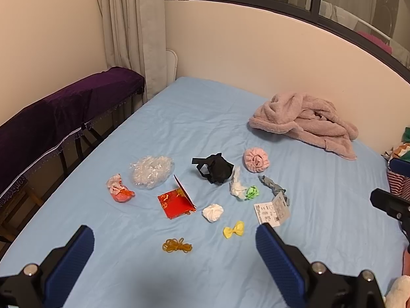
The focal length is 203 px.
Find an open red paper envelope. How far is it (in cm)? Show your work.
Location: (177, 204)
Edge pixels: (162, 207), (186, 192)
Apparent size = √((186 - 162)² + (207 - 192)²) = 28 px
Real size ≈ 8.6 cm
Depth = focal length · real size / apparent size = 203 · 8.6 / 28 = 62.4 cm
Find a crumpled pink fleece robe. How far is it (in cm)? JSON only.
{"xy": [307, 122], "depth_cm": 74.3}
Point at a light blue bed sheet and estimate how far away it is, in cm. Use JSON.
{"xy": [140, 114], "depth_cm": 90.2}
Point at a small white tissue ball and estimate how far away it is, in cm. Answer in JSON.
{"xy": [213, 212], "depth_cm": 56.2}
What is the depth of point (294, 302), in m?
0.062
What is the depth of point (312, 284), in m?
0.061
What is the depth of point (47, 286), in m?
0.062
